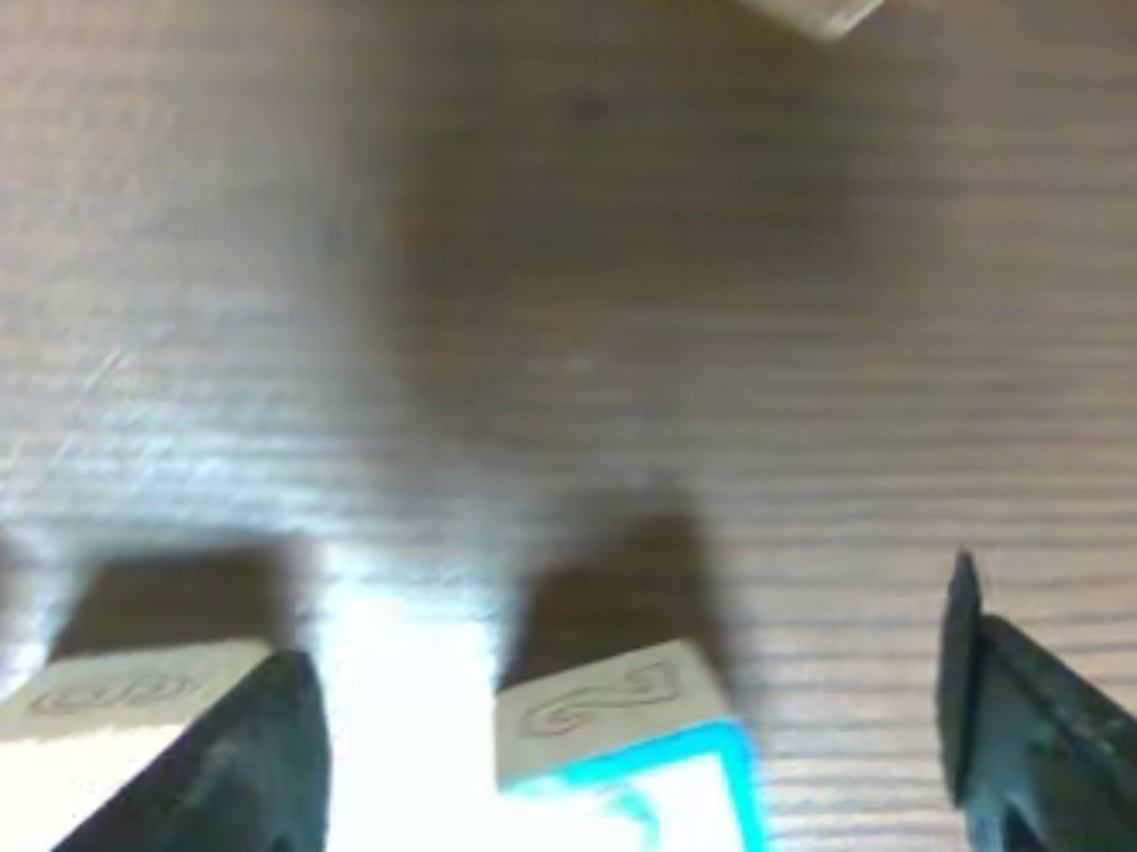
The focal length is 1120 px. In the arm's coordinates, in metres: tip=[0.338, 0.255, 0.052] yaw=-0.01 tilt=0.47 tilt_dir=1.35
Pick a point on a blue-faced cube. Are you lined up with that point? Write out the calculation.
Blue-faced cube: at (620, 736)
Going straight down, the gripper lands at: (569, 595)
Gap right in the picture ≈ 0.004 m
Gap up in the picture ≈ -0.011 m
Picture right, in the arm's axes = (cos(yaw), sin(yaw)) = (cos(-0.01), sin(-0.01)) = (1.000, -0.010)
Picture up, in the arm's axes = (-sin(yaw), cos(yaw)) = (0.010, 1.000)
Move = gap right · picture right + gap up · picture up = 0.004 · (1.000, -0.010) + (-0.011) · (0.010, 1.000) = (0.004, -0.011) m
Target = tip + move = (0.338, 0.255) + (0.004, -0.011) = (0.342, 0.244) m
Length of the move = √(0.004² + (-0.011)²) = 0.012 m
Lined up (within 0.02 m)? 0.012 < 0.02, so yes
